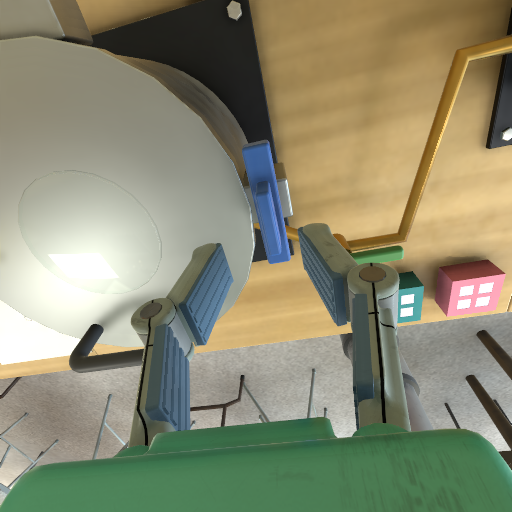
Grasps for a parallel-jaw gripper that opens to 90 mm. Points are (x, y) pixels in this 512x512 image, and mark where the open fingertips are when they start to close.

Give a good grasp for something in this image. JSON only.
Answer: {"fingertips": [[437, 308], [451, 264]]}

